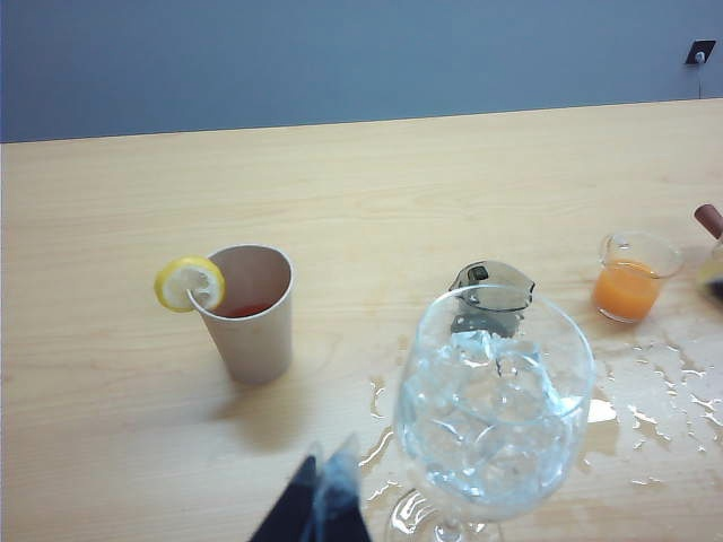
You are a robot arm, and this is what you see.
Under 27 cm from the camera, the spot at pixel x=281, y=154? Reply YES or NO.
NO.
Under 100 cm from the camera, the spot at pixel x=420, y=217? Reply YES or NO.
YES.
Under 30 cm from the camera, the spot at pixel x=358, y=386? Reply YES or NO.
NO.
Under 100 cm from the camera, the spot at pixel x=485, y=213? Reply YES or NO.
YES.
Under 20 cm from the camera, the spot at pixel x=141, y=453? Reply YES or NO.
NO.
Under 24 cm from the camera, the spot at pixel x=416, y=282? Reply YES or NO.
NO.
